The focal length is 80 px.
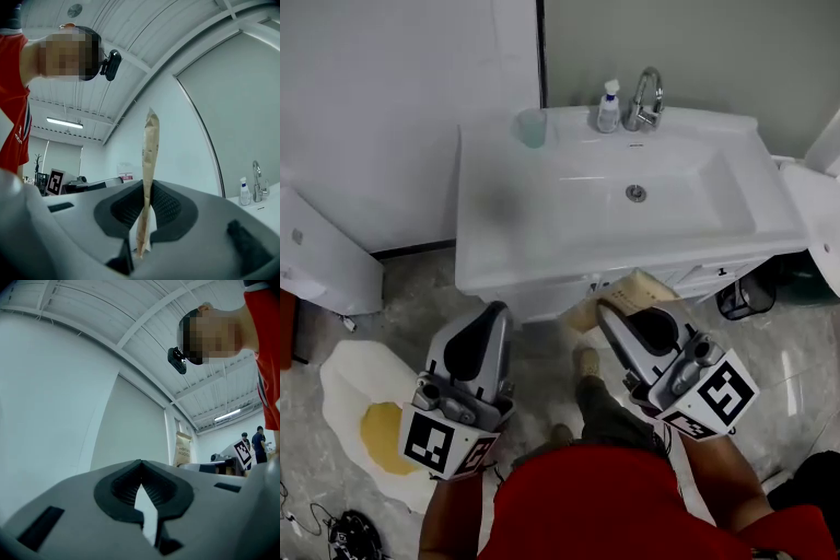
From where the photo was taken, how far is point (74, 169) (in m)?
2.918

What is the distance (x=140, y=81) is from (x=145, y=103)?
445 mm

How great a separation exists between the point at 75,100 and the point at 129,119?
1.525 metres

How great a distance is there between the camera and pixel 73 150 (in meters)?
3.197

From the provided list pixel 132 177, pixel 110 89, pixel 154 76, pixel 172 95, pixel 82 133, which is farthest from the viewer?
pixel 82 133

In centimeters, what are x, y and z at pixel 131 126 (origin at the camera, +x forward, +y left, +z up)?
(178.3, 18.6, 30.4)

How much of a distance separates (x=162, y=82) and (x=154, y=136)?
1470 millimetres

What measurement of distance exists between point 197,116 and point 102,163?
375.4 centimetres

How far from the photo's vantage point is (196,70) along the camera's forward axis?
2.679ft

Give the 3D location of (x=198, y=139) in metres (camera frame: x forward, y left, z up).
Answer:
(0.593, -0.490, 0.002)

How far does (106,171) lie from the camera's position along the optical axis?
9.715 feet

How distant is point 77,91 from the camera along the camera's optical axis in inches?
60.12

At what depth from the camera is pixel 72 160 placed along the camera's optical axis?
302.5 cm

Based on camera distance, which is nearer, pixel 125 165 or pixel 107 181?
pixel 107 181

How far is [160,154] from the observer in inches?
37.08

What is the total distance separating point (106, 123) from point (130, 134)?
116.2 centimetres

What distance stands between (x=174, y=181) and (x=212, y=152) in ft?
1.485

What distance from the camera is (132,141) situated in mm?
1592

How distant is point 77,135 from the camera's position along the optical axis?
329.0 cm

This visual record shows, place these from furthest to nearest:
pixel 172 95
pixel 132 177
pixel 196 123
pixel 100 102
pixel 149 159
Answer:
1. pixel 100 102
2. pixel 132 177
3. pixel 172 95
4. pixel 196 123
5. pixel 149 159

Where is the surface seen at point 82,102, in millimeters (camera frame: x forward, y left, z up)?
(1851, 1514, 971)

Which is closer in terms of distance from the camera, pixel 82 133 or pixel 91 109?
pixel 91 109
